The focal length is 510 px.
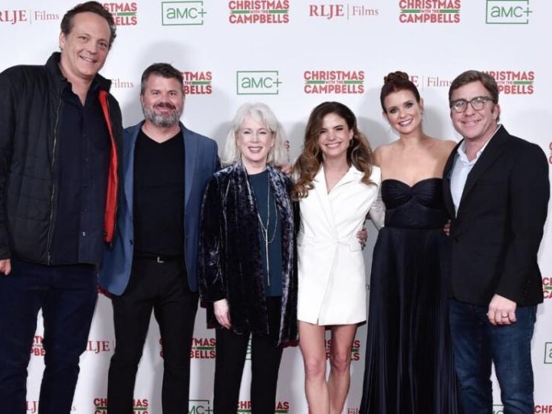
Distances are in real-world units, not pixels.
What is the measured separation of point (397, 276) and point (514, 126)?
1.27m

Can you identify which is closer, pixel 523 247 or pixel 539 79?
pixel 523 247

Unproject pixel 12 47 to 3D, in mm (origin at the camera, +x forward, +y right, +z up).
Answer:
(2924, -1522, 919)

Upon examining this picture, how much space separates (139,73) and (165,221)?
1142mm

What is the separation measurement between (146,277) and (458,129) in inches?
56.7

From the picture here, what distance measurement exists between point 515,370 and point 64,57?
2135 mm

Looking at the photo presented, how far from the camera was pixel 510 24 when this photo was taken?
2.84 metres

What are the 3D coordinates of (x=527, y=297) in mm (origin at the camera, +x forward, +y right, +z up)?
(1881, 915, -332)

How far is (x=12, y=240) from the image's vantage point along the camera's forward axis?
1.89 metres

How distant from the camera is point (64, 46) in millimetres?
2051

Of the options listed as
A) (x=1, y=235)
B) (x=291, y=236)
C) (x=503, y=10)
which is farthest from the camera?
(x=503, y=10)

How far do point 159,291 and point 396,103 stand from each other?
4.44ft

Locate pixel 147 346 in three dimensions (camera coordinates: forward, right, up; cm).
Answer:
(303, -76, -83)

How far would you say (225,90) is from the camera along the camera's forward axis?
2.92 meters

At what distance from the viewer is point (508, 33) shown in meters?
2.85

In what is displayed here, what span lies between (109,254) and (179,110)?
71 cm

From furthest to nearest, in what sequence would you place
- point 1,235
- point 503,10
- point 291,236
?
point 503,10, point 291,236, point 1,235

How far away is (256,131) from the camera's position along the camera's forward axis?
86.8 inches

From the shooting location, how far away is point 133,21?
2.88 m

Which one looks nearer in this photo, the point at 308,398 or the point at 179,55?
the point at 308,398

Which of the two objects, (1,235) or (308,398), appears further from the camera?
(308,398)

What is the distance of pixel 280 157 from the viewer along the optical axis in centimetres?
230

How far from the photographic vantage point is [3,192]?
6.18ft
